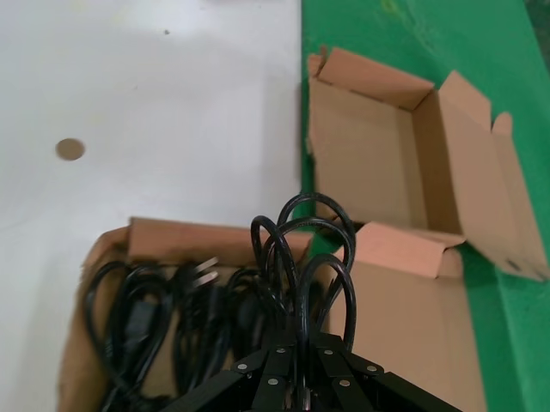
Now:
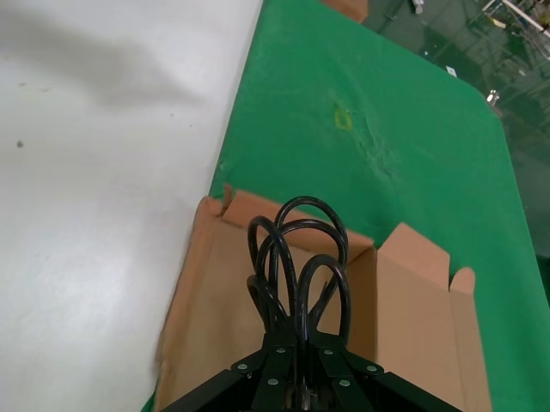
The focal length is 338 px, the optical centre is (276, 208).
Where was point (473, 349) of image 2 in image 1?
[515, 172]
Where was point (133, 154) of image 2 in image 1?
[242, 36]
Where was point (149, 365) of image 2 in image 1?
[295, 173]
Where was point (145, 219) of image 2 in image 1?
[265, 81]
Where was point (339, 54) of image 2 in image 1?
out of view
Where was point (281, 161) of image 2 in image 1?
[348, 38]
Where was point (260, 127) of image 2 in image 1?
[327, 12]
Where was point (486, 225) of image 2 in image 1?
[517, 84]
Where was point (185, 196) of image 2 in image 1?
[286, 65]
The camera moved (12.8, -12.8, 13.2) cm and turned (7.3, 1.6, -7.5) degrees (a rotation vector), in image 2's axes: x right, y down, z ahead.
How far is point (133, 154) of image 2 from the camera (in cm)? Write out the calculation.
In image 1: (242, 36)
Lens distortion: small
Without the rotation = (242, 36) rotated by (-7.3, -1.6, 7.5) degrees = (253, 83)
Shift in x = 253 - 133 = 120 px
Pixels from centre = 253 - 276 = -23 px
Depth = (focal length · move right - pixels from centre · move ahead) / shift = (338 · 12.8 - (-23) · 13.2) / 120 = (4326.4 - (-303.6)) / 120 = 4630 / 120 = 38.6 cm
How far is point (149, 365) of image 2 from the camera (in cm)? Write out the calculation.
In image 1: (295, 173)
Lens distortion: small
Without the rotation = (295, 173) rotated by (-7.3, -1.6, 7.5) degrees = (287, 218)
Shift in y = 218 - 365 = -147 px
Pixels from centre = 218 - 208 = 10 px
Depth = (focal length · move down - pixels from centre · move ahead) / shift = (338 · (-12.8) - 10 · 13.2) / (-147) = (-4326.4 - 132) / (-147) = -4458.4 / (-147) = 30.3 cm
